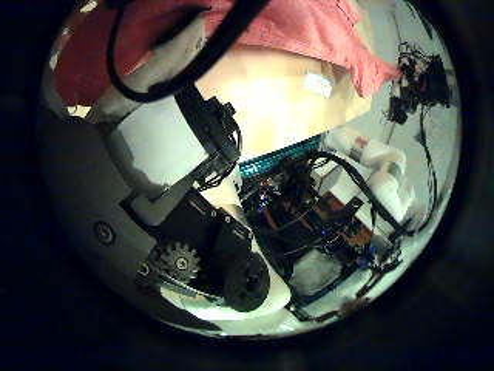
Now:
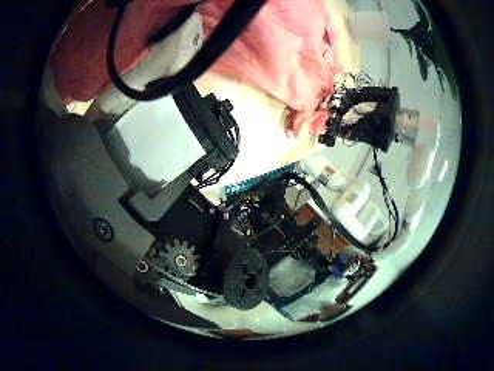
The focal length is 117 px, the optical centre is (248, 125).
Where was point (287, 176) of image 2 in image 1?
[313, 155]
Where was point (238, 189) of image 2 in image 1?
[257, 170]
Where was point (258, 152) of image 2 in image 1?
[277, 115]
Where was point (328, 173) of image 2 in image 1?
[360, 145]
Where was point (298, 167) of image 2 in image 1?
[324, 143]
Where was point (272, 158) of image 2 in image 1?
[295, 125]
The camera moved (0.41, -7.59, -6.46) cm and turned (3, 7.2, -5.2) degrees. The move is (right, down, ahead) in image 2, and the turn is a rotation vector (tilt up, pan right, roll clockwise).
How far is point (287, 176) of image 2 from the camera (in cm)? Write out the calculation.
Match in image 1: (313, 155)
Lens distortion: too large to triangulate
Depth ≈ 49.4 cm
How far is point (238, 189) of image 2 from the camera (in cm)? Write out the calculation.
Match in image 1: (257, 170)
Lens distortion: too large to triangulate
Depth ≈ 40.0 cm
